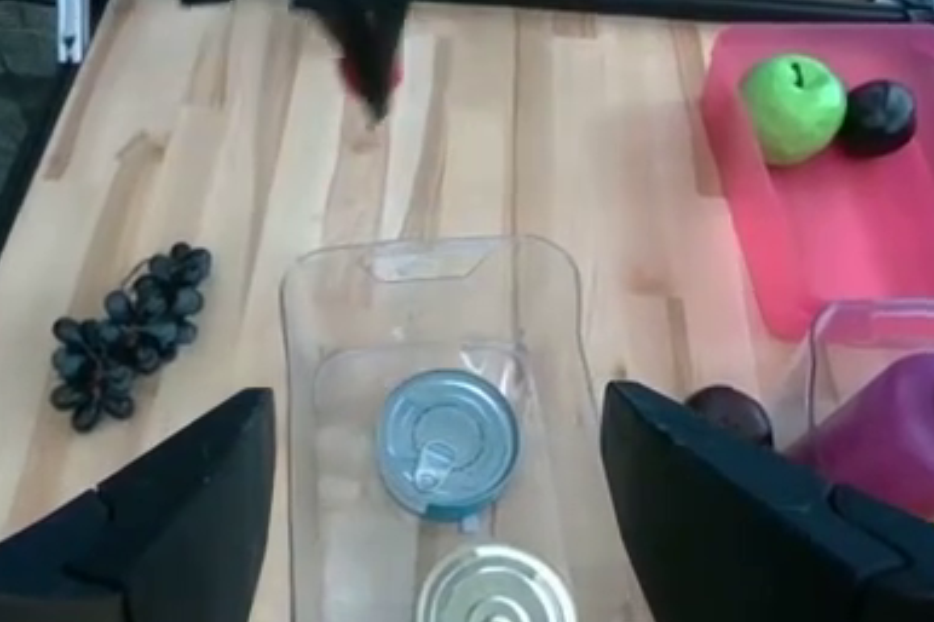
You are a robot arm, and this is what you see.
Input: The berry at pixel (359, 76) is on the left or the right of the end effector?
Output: left
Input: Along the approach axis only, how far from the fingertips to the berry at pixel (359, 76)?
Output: approx. 0.351 metres
